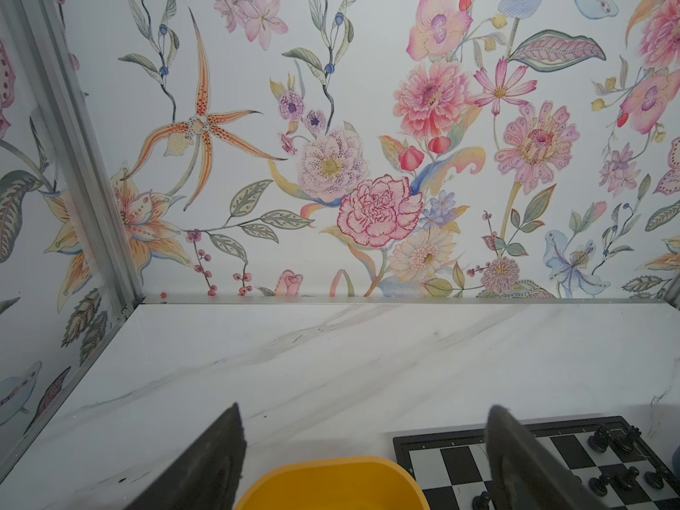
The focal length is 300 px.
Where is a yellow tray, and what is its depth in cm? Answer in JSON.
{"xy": [356, 490], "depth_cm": 28.5}
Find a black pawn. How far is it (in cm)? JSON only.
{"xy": [482, 500], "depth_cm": 28.7}
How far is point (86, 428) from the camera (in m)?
0.33
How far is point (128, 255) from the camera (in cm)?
50.7
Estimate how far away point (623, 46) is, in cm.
47.1
